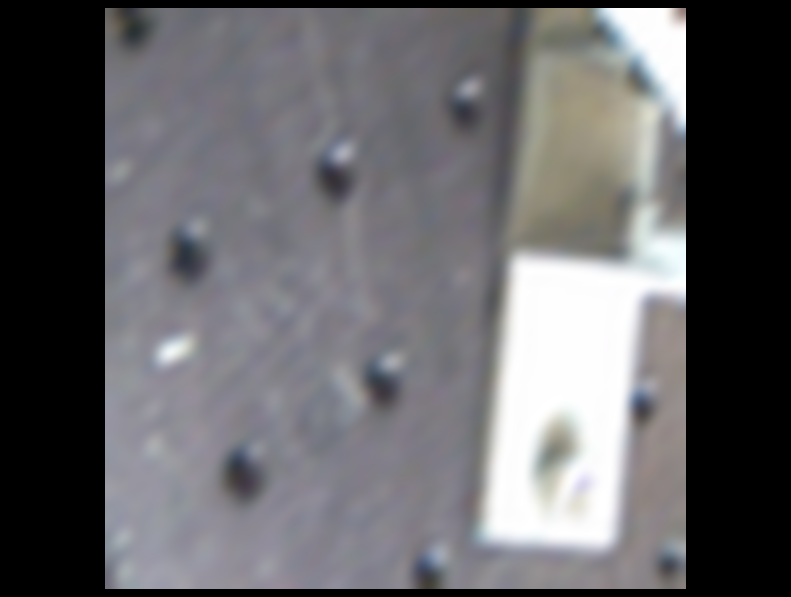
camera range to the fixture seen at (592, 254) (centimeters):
17.1
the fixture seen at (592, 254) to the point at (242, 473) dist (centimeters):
5.7
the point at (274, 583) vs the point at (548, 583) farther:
point at (548, 583)
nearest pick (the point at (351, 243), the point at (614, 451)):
point at (351, 243)
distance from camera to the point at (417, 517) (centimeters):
17.4
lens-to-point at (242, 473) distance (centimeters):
16.2
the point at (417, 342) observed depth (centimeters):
17.3
